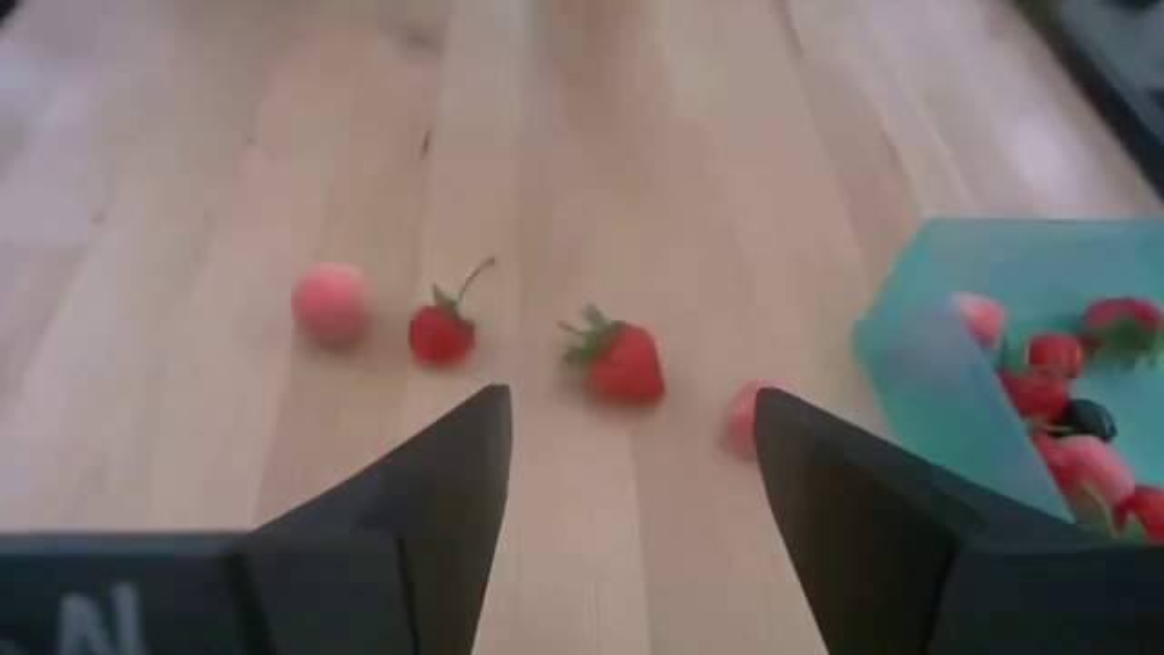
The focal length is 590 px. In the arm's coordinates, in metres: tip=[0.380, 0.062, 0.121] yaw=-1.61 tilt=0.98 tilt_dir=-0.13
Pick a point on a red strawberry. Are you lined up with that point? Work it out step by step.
Red strawberry: pixel (612, 348)
Spot straight below the gripper: (565, 581)
Offset right in the image ≈ 0.015 m
Offset up in the image ≈ 0.086 m
Image right, in the arm's axes = (cos(yaw), sin(yaw)) = (cos(-1.61), sin(-1.61)) = (-0.039, -0.999)
Image up, in the arm's axes = (-sin(yaw), cos(yaw)) = (0.999, -0.039)
Move = offset right × image right + offset up × image up = 0.015 × (-0.039, -0.999) + 0.086 × (0.999, -0.039) = (0.085, -0.018) m
New position = tip + move = (0.380, 0.062) + (0.085, -0.018) = (0.465, 0.044) m
Distance to move = √(0.085² + (-0.018)²) = 0.087 m
Lined up (within 0.02 m)? 0.087 ≥ 0.02, so no
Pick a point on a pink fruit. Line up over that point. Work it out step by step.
Pink fruit: pixel (992, 321)
Spot straight below the gripper: (565, 581)
Offset right in the image ≈ 0.199 m
Offset up in the image ≈ 0.114 m
Image right, in the arm's axes = (cos(yaw), sin(yaw)) = (cos(-1.61), sin(-1.61)) = (-0.039, -0.999)
Image up, in the arm's axes = (-sin(yaw), cos(yaw)) = (0.999, -0.039)
Move = offset right × image right + offset up × image up = 0.199 × (-0.039, -0.999) + 0.114 × (0.999, -0.039) = (0.106, -0.203) m
New position = tip + move = (0.380, 0.062) + (0.106, -0.203) = (0.486, -0.141) m
Distance to move = √(0.106² + (-0.203)²) = 0.229 m
Lined up already (within 0.02 m)? 0.229 ≥ 0.02, so no
